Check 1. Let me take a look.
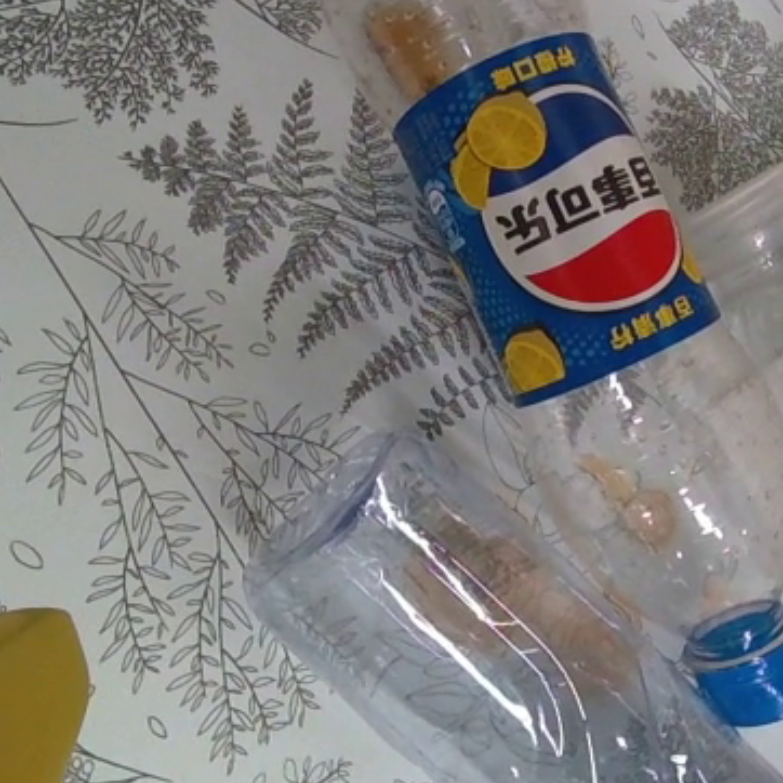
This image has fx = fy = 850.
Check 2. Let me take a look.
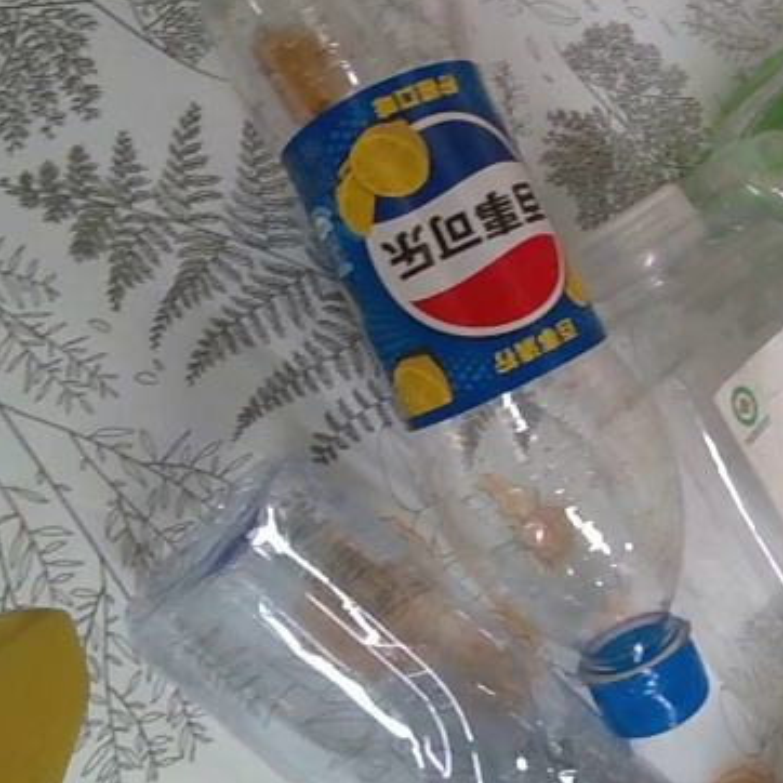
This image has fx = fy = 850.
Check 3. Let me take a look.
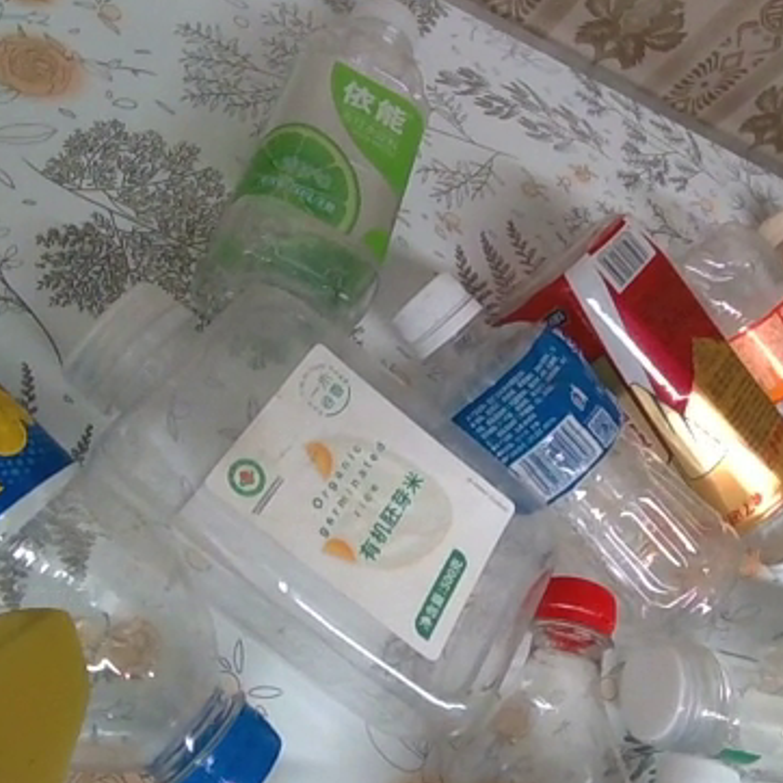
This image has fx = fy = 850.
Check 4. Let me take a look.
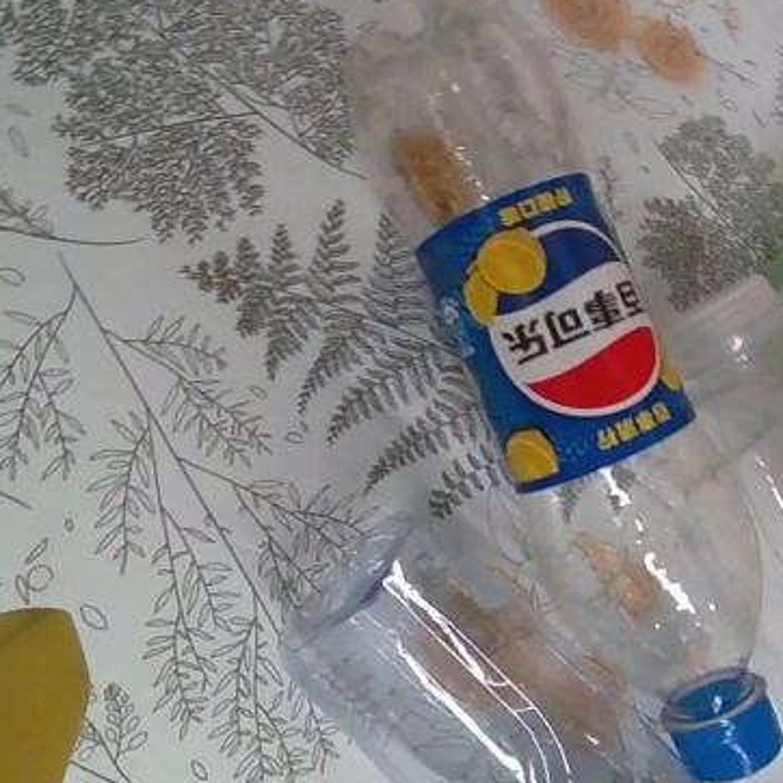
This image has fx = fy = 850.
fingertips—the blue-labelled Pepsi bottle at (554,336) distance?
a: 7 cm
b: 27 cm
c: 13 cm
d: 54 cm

c: 13 cm

